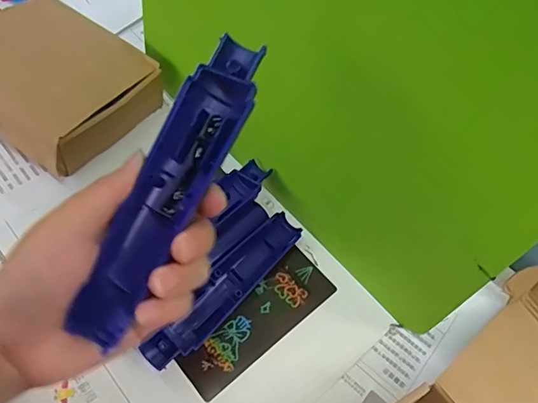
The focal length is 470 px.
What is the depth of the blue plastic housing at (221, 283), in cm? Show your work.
Endpoints: (288, 221), (152, 365)
True span ≈ 17.0 cm
Span in the image = √((288 − 152)² + (365 − 221)²) = 198 px
Depth = focal length × true span / span in the image = 470 × 17.0 / 198 = 40.4 cm
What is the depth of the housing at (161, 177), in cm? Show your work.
Endpoints: (245, 48), (83, 338)
True span ≈ 16.9 cm
Span in the image = √((245 − 83)² + (338 − 48)²) = 332 px
Depth = focal length × true span / span in the image = 470 × 16.9 / 332 = 23.9 cm
